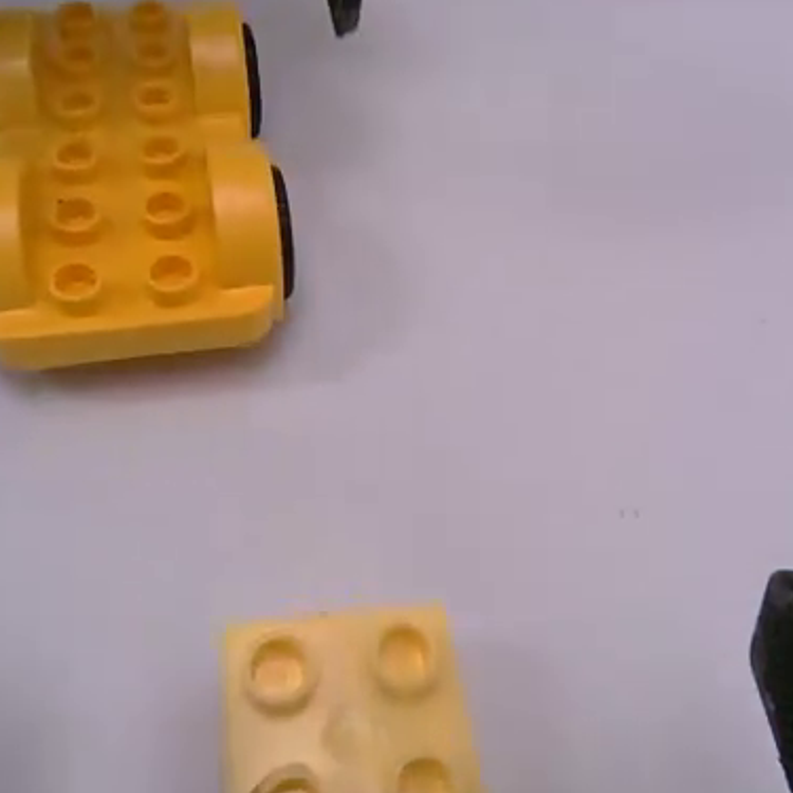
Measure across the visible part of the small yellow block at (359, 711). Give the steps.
Physical span: about 3.1 cm
Endpoints: (223, 711), (466, 711)
Span in pixels = 466 - 223 = 243 px
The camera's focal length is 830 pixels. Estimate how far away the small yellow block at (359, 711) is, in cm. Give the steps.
Distance = focal length * physical span / span in pixels = 830 * 3.1 / 243 = 10.6 cm
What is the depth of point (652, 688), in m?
0.134
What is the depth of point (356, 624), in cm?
11.3
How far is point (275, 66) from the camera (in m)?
0.224
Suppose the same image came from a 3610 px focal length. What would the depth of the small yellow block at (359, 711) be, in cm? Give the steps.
Distance = focal length * physical span / span in pixels = 3610 * 3.1 / 243 = 46.1 cm
